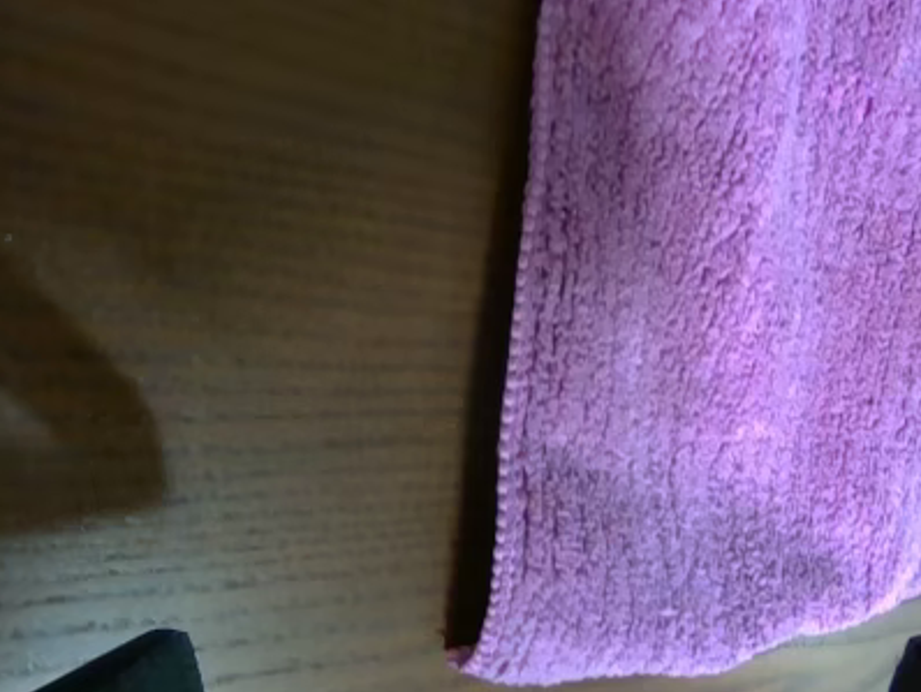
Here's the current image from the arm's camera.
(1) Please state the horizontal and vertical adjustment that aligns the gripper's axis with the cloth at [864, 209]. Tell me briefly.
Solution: The move is 7.9 cm right and 3.6 cm up.
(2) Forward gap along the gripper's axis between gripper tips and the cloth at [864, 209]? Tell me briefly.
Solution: That'd be 11.1 cm.
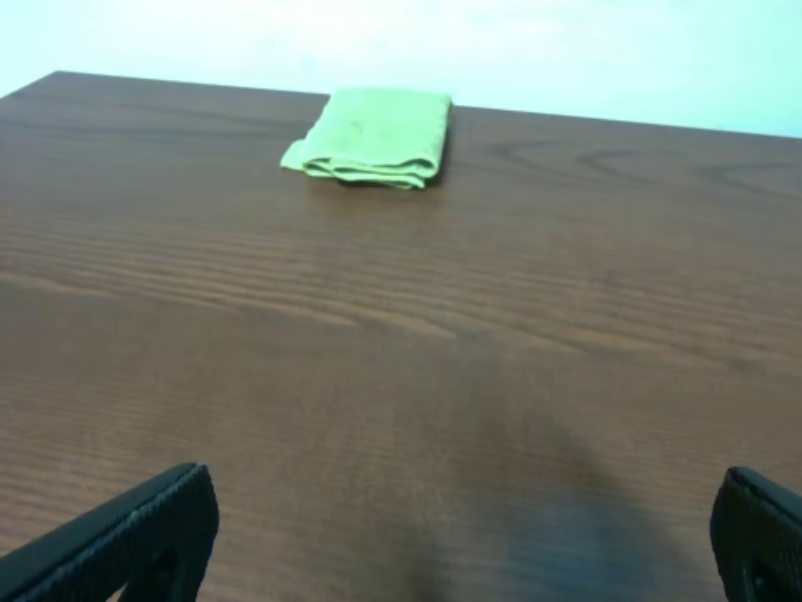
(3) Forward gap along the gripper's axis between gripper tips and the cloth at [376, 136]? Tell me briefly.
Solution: That'd be 40.4 cm.
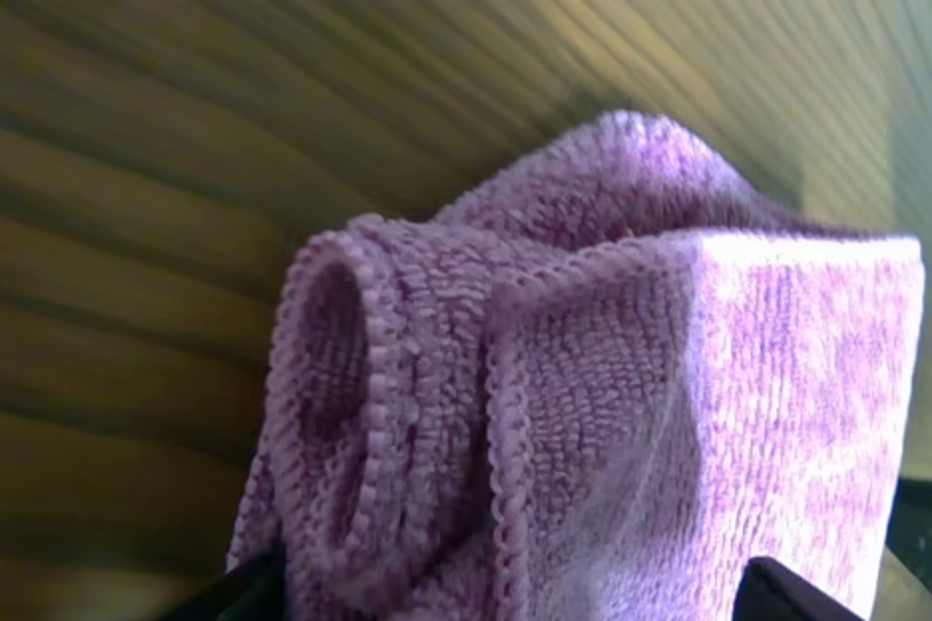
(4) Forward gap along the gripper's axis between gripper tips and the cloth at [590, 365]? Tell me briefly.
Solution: That'd be 1.6 cm.
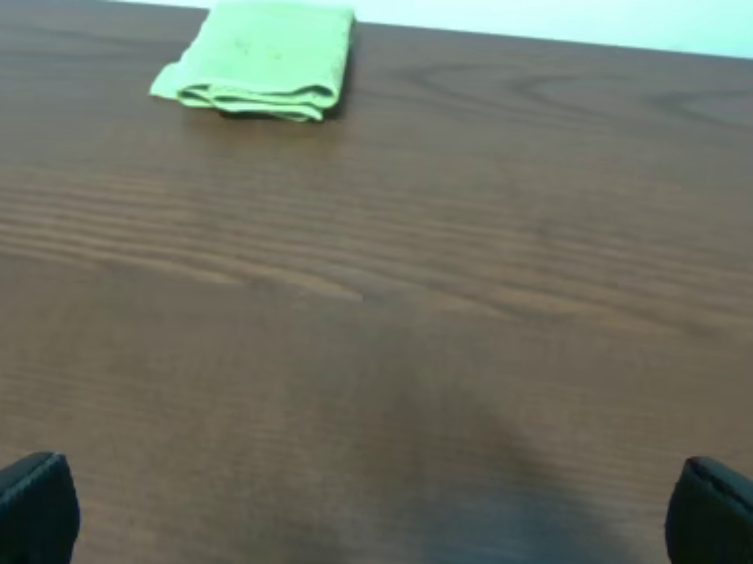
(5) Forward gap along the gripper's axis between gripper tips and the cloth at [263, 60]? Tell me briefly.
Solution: That'd be 40.2 cm.
